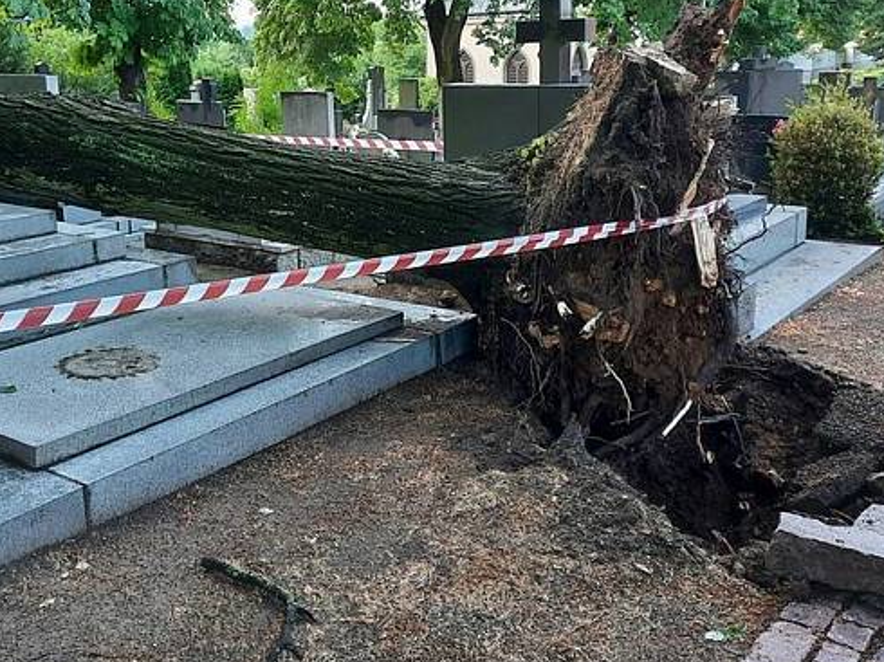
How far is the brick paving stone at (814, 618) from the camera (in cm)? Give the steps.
Edges: (780, 613), (841, 608)
Real size ≈ 18.6 cm
Size in pixels = √((841 − 780)² + (613 − 608)²) = 61 px
Focal length ≈ 990 px
Distance from the camera = focal length × real size / size in pixels = 990 × 18.6 / 61 = 301.9 cm
